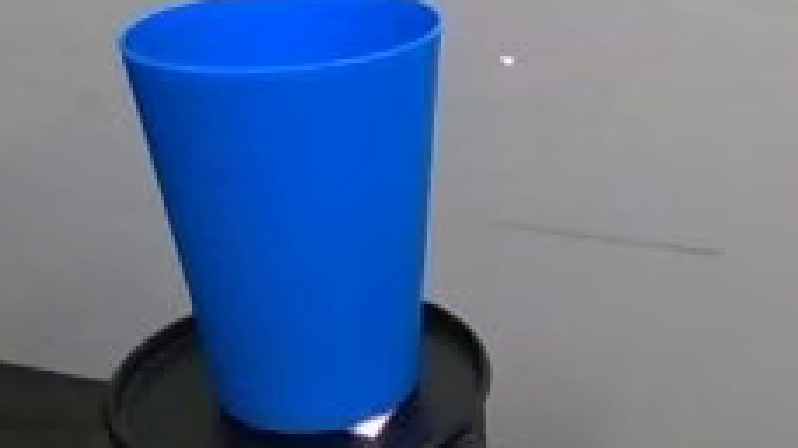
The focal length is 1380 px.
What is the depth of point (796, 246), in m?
0.675
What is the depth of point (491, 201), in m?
0.726
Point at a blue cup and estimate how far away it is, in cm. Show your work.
Location: (281, 103)
Edge pixels: (169, 211), (425, 211)
Span in the image = 425 - 169 = 256 px
Physical span ~ 5.0 cm
Depth = focal length * physical span / span in the image = 1380 * 5.0 / 256 = 27.0 cm
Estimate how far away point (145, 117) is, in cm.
26.2
